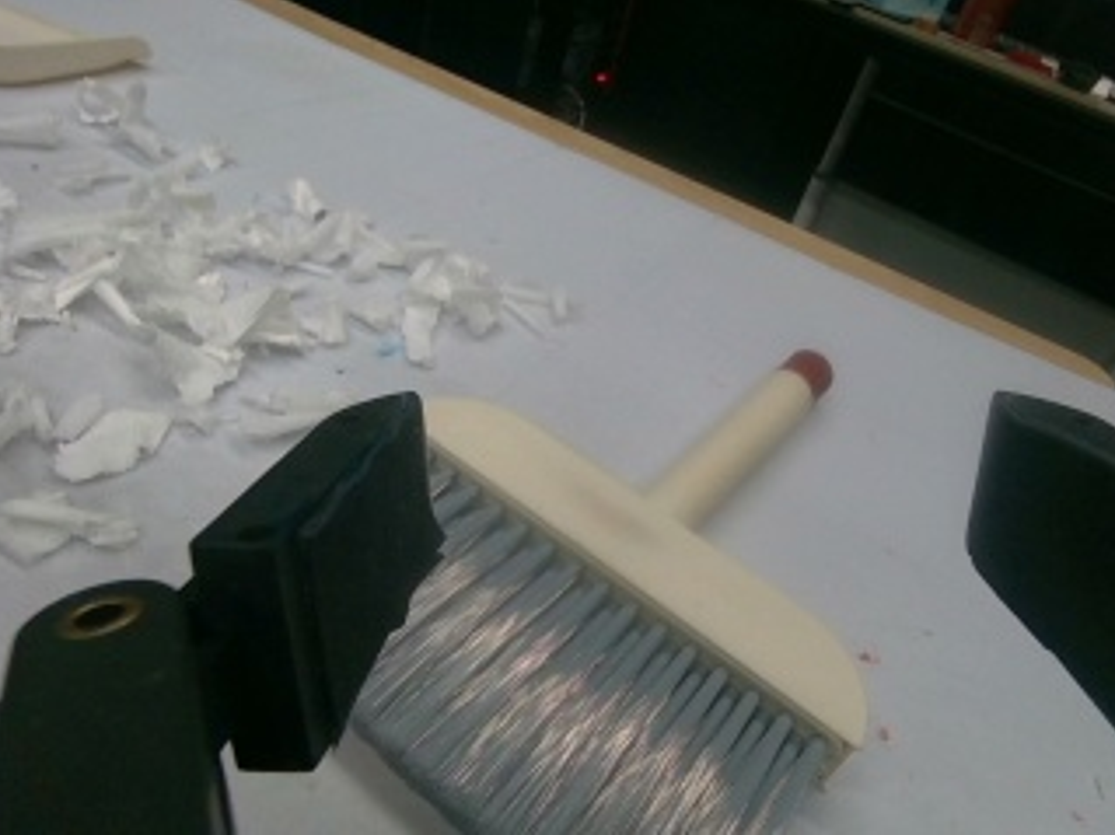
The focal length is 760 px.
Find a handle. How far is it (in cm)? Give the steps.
Pixel: (721, 459)
Opposite edges: (723, 415), (763, 455)
Size in the image = √((763 − 723)² + (455 − 415)²) = 57 px
Actual size ≈ 2.2 cm
Depth = focal length × actual size ÷ size in the image = 760 × 2.2 ÷ 57 = 29.3 cm
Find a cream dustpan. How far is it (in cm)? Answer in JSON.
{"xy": [29, 57], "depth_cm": 36.5}
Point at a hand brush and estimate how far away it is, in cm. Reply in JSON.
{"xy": [609, 693], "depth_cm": 19.8}
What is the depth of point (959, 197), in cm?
156.6
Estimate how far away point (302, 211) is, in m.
0.349
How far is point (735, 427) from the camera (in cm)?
30.2
